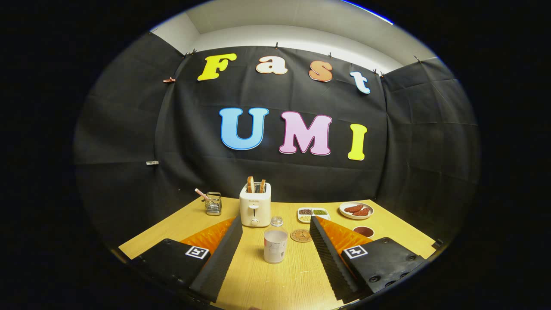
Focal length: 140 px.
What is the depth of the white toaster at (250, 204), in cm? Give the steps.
Actual size ≈ 11.4 cm
Endpoints: (239, 204), (270, 204)
Size in the image = 270 − 239 = 31 px
Distance = focal length × actual size / size in the image = 140 × 11.4 / 31 = 51.5 cm
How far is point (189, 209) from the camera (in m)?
0.57
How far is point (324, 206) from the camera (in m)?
0.75
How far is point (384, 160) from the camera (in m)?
1.02
